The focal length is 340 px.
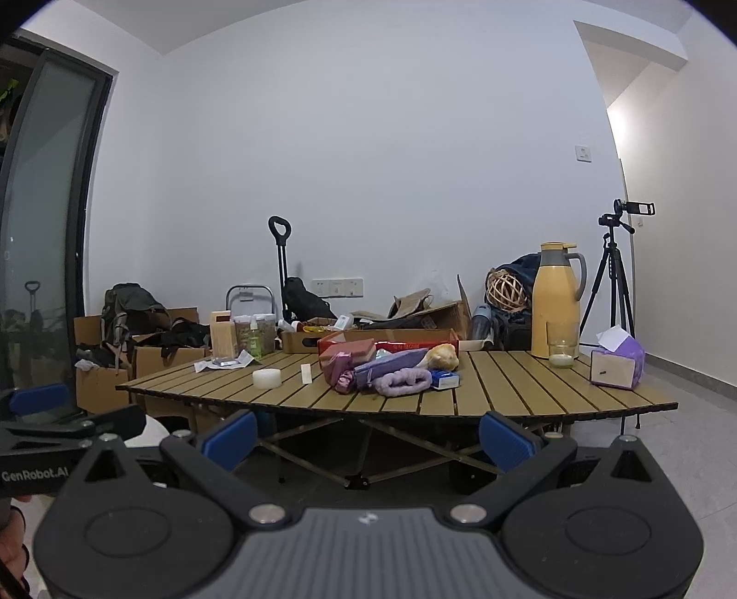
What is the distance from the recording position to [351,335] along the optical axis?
1.013 m

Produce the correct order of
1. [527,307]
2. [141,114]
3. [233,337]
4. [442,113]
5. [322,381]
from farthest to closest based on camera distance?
1. [141,114]
2. [442,113]
3. [527,307]
4. [233,337]
5. [322,381]

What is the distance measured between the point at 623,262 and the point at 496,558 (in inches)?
71.83

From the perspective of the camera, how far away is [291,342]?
41.49 inches

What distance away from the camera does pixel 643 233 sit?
2080 millimetres

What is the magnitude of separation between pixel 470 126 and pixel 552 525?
1.776 meters

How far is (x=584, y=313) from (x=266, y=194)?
1.692 meters

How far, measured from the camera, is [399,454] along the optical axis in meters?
0.650

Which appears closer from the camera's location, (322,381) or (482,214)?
(322,381)

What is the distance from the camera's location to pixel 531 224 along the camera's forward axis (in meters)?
1.418

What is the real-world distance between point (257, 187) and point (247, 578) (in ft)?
6.191

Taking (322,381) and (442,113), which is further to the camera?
(442,113)

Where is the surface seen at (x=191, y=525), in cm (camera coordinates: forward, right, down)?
(4.8, -3.2, 3.4)

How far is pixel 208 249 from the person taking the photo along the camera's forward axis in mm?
1734

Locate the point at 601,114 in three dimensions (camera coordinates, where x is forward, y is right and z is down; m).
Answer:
(1.242, 1.247, -1.182)

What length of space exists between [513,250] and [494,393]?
1.087m

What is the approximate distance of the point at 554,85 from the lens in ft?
4.175

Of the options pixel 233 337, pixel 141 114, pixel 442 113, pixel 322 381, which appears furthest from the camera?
pixel 141 114

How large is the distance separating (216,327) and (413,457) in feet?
2.277

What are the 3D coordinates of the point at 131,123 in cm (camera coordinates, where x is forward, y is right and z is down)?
(155.4, -160.3, -141.2)

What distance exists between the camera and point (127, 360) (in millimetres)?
1302

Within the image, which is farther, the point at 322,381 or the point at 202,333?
the point at 202,333

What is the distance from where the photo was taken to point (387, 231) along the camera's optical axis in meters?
1.556
